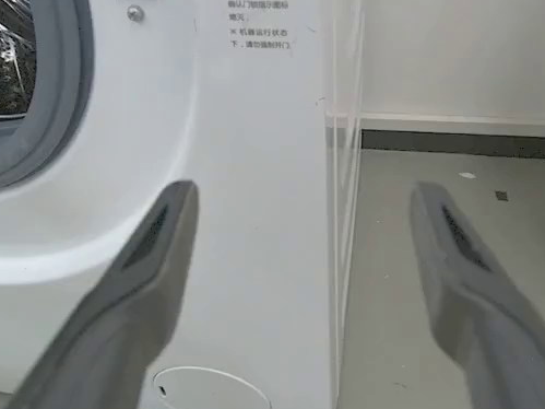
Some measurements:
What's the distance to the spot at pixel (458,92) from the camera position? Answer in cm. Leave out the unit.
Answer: 82.0
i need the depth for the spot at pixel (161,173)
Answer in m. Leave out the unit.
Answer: 0.357
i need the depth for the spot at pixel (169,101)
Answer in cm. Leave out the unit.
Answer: 31.9
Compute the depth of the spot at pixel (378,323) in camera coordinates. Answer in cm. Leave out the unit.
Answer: 67.0
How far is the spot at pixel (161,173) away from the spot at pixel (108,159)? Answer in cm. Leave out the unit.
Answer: 3.8
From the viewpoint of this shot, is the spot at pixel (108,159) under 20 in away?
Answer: Yes
